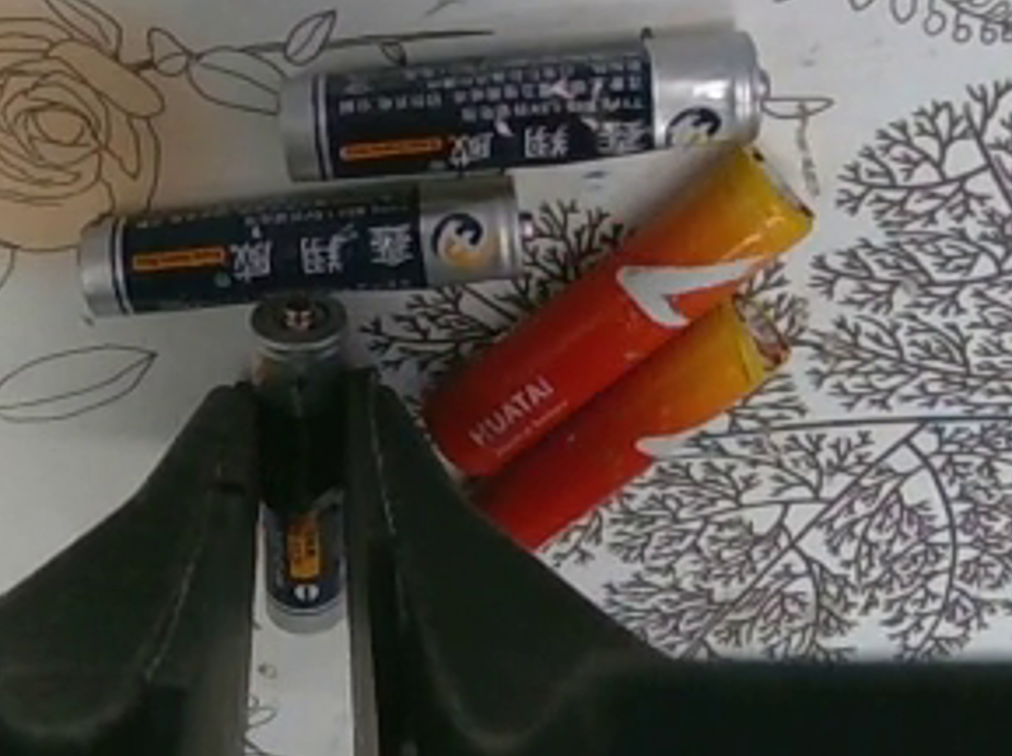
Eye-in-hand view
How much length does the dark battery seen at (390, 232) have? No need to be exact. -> It comes to about 0.04m.
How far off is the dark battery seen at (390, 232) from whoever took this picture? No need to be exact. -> About 0.13m from the camera.
